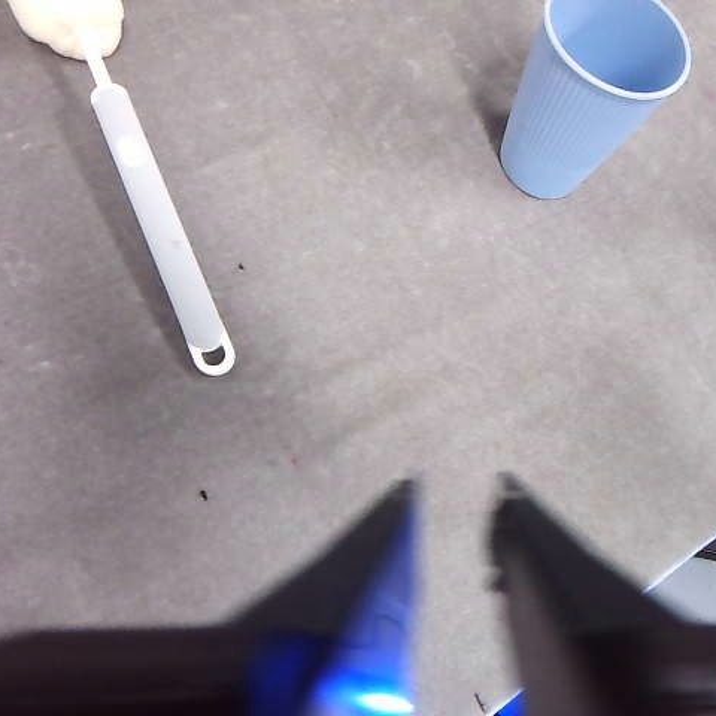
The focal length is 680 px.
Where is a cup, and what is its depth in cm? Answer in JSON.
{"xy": [594, 97], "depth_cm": 34.1}
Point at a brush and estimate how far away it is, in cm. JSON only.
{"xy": [152, 202], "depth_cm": 34.1}
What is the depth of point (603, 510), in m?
0.364
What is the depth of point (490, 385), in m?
0.374
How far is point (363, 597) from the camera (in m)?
0.086
